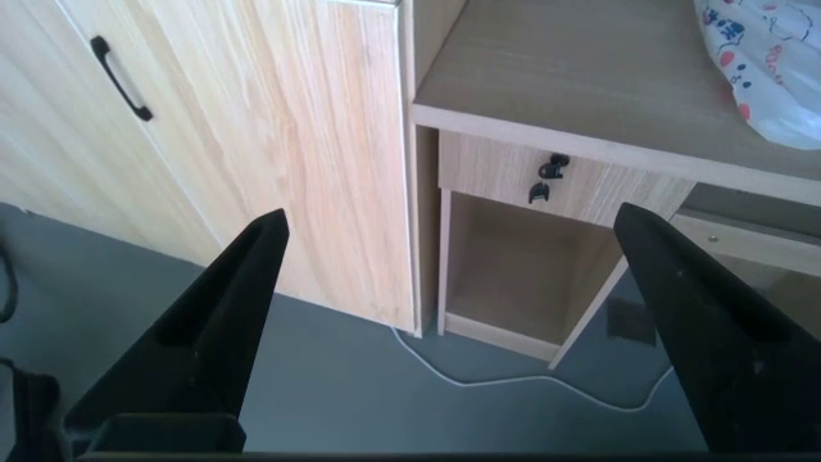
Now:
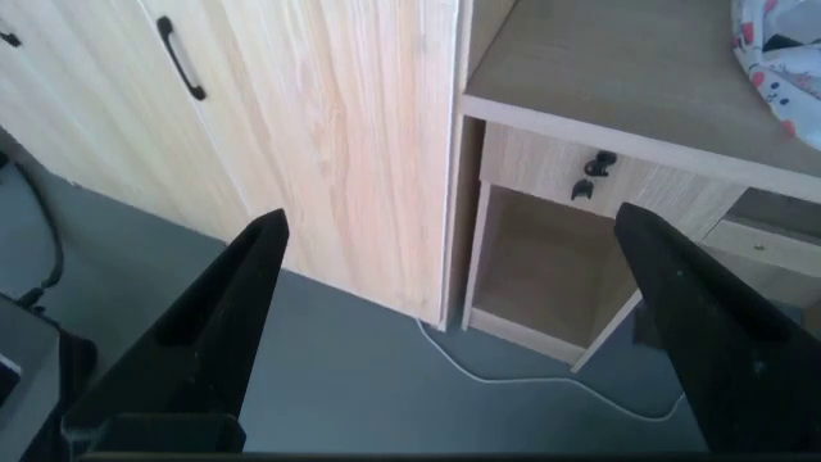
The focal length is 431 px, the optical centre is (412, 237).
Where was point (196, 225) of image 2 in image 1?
[159, 247]
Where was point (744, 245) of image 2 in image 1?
[700, 238]
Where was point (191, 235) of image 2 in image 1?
[156, 257]
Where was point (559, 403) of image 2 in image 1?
[539, 402]
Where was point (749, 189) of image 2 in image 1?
[698, 184]
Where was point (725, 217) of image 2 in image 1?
[678, 211]
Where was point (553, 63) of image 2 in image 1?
[502, 67]
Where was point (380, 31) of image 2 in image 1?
[322, 43]
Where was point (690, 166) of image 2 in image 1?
[641, 164]
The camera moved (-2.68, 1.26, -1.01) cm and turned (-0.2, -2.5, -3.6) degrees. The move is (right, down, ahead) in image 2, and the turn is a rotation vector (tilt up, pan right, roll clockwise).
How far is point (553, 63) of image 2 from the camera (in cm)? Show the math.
Same point in image 1: (502, 67)
Lens distortion: small
Corrected for the turn = (502, 67) rotated by (0.2, 2.5, 3.6) degrees = (533, 70)
Disparity in x = 533 − 553 = -20 px
Pixels from centre = 533 − 412 = 121 px
Depth = (focal length × move right − pixels from centre × move ahead) / disparity = (431 × (-2.68) − 121 × (-1.01)) / (-20) = (-1155.08 − (-122.21)) / (-20) = -1032.87 / (-20) = 51.6 cm
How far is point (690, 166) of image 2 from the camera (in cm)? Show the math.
Same point in image 1: (641, 164)
Lens distortion: small
Corrected for the turn = (641, 164) rotated by (0.2, 2.5, 3.6) degrees = (670, 176)
Disparity in x = 670 − 690 = -20 px
Pixels from centre = 670 − 412 = 258 px
Depth = (focal length × move right − pixels from centre × move ahead) / disparity = (431 × (-2.68) − 258 × (-1.01)) / (-20) = (-1155.08 − (-260.58)) / (-20) = -894.5 / (-20) = 44.7 cm
